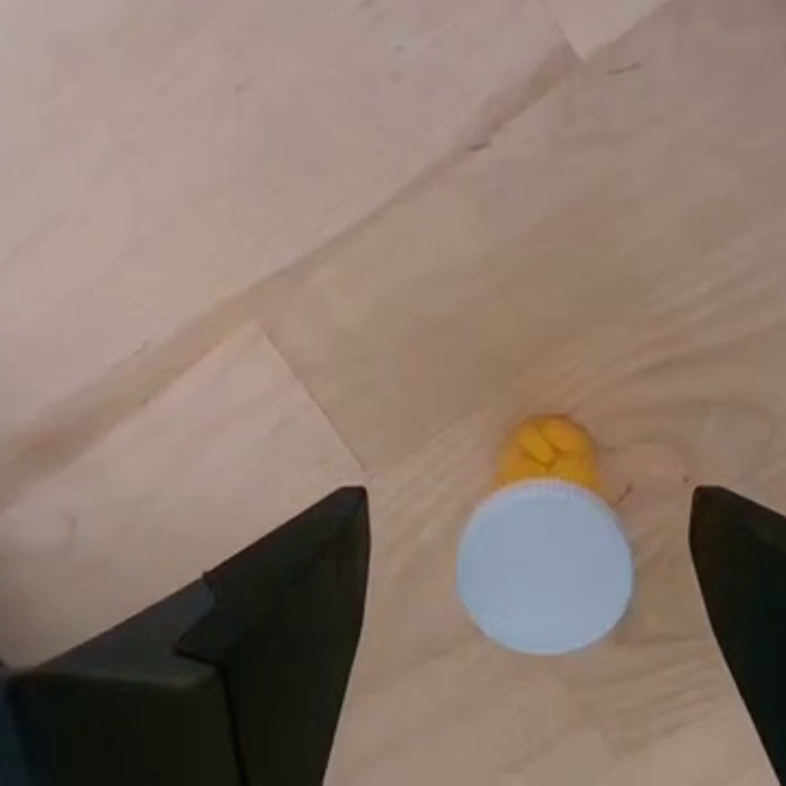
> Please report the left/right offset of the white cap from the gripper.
Right 0.2 centimetres.
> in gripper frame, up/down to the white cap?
Down 0.2 centimetres.
